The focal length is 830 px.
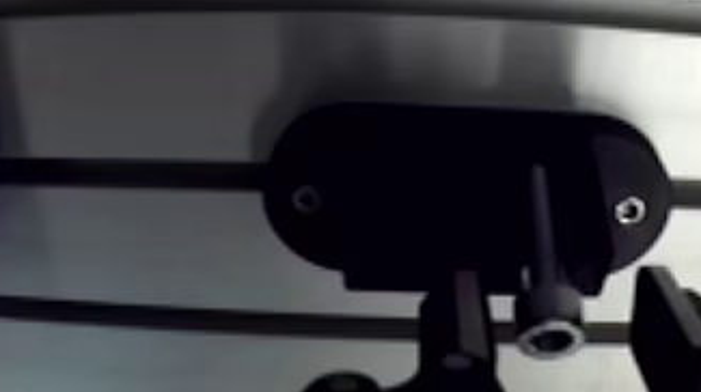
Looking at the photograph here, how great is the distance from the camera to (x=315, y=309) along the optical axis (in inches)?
9.37

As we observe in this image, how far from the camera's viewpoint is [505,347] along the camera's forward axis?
242mm

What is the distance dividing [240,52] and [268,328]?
88mm

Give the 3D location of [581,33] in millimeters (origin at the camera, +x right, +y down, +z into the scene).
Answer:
(55, -39, 190)

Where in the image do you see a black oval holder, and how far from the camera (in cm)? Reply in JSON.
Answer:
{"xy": [389, 194], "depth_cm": 20.0}

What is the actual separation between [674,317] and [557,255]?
1.90 inches

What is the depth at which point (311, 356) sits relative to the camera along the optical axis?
0.818 ft

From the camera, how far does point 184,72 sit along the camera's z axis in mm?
203

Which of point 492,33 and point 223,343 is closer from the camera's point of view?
point 492,33

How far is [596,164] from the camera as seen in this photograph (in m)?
0.196

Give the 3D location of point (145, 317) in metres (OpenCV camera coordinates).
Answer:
(-0.064, 0.037, 0.250)

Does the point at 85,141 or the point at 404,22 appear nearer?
the point at 404,22

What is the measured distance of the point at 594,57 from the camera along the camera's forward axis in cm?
19.3

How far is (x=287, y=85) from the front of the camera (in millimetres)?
203

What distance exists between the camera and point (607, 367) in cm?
24.4

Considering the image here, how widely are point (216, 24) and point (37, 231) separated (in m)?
0.087

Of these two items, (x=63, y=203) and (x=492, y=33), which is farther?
(x=63, y=203)

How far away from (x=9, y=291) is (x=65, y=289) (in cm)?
2.1
